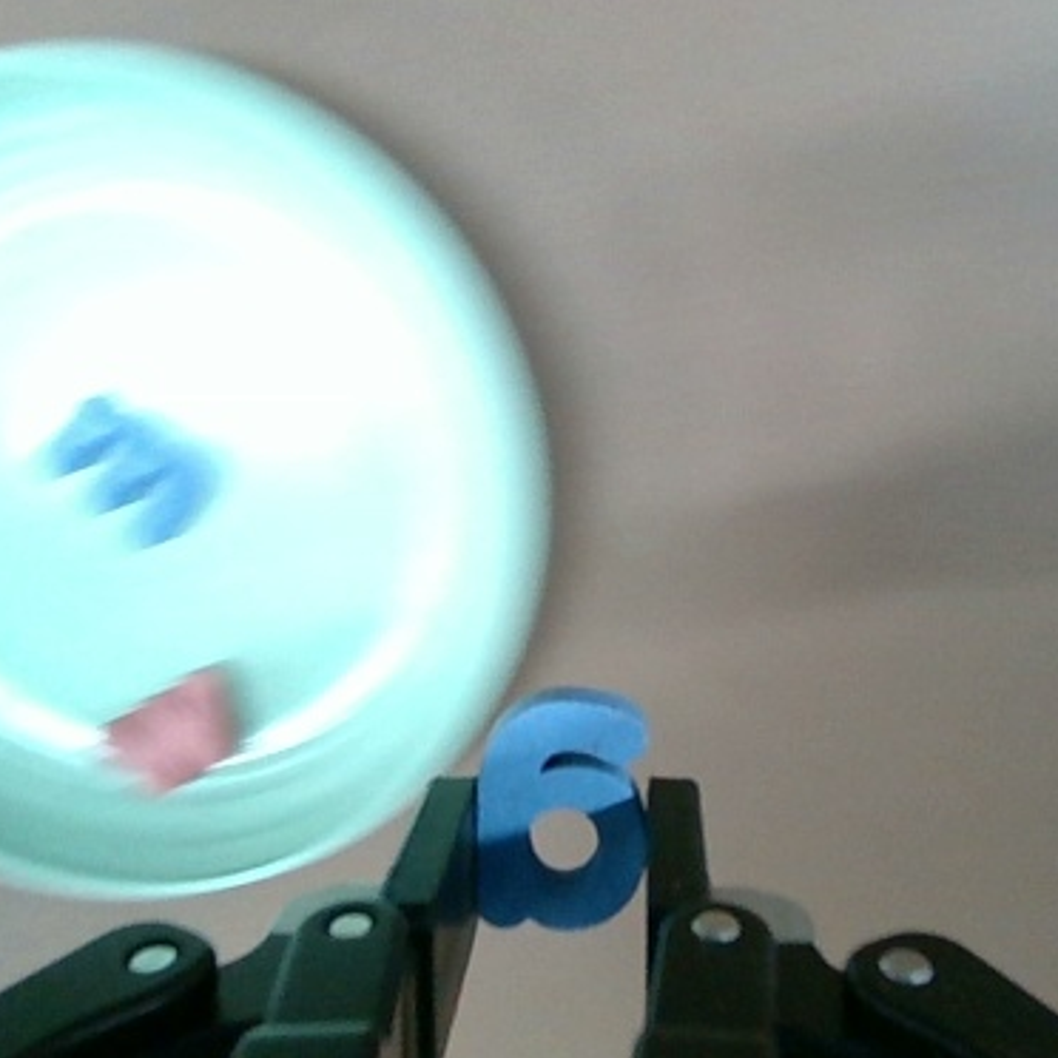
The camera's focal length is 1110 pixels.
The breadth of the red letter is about 2 cm.
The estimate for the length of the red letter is 3 cm.
